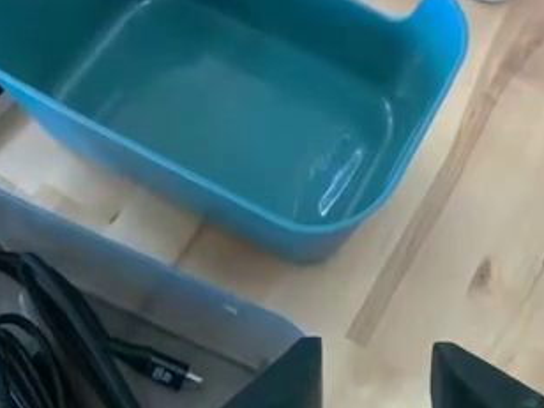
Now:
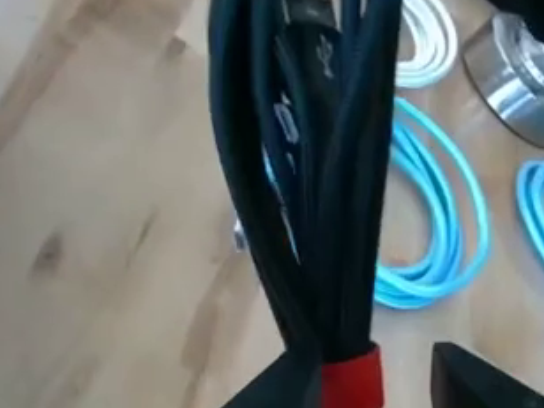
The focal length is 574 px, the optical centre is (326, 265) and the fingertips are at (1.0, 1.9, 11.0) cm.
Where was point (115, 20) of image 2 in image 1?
[527, 70]
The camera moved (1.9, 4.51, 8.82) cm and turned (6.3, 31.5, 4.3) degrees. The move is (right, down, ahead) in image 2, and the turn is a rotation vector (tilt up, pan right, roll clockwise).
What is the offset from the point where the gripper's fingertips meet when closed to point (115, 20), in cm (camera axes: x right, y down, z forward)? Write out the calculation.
In image 1: (527, 70)
Lens distortion: small
With the camera's turn undone = (527, 70) rotated by (-6.3, -31.5, -4.3) degrees = (189, 142)
Shift in y = 142 − 20 = 122 px
Pixels from centre = 142 − 265 = -123 px
Depth = (focal length × move down − pixels from centre × move ahead) / shift = (574 × 4.51 − (-123) × 8.82) / 122 = (2588.74 − (-1084.86)) / 122 = 3673.6 / 122 = 30.1 cm
Right of the camera ≈ -11.2 cm
Down from the camera ≈ -13.0 cm
Offset = (right, down, depth) − fingertips = (-11.2, -13.0, 30.1) − (1.0, 1.9, 11.0) = (-12.2, -14.9, 19.1) cm
Would closing now pinch that exact spot? no
